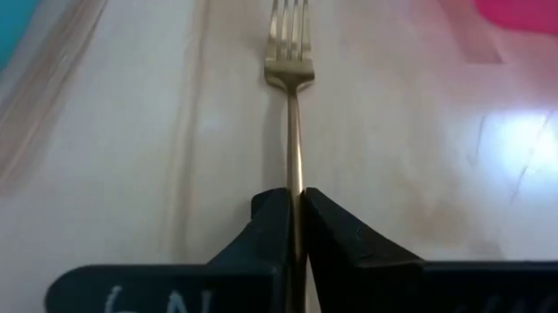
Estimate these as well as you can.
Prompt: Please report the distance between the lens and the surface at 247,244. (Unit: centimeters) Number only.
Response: 6.5

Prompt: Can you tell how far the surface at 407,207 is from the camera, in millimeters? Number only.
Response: 104

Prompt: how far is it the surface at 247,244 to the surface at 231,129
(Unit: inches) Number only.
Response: 2.2

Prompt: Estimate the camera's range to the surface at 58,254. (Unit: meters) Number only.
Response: 0.086

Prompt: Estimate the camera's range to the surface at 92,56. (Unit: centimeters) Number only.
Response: 12.1

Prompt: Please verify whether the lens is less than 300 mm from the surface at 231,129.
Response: yes

